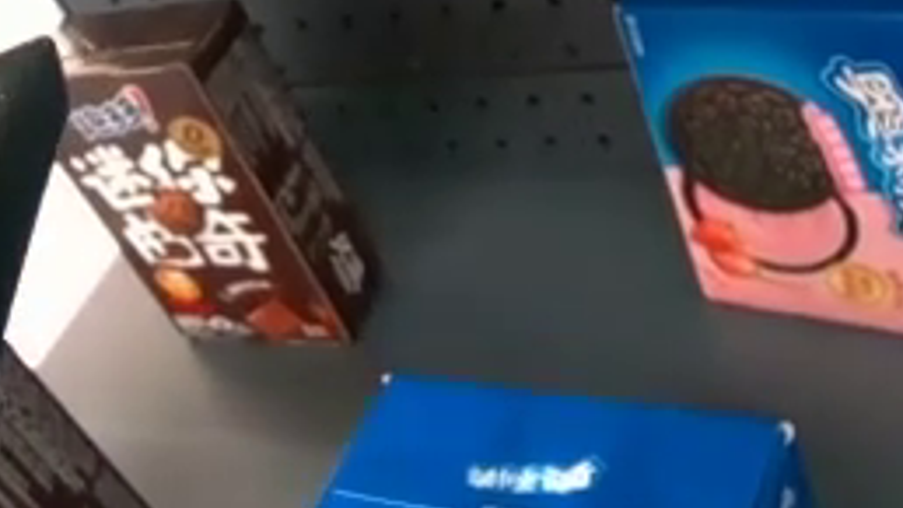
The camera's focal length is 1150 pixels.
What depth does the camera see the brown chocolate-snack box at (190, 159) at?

43.5 centimetres

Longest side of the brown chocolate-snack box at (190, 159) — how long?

15.8 centimetres

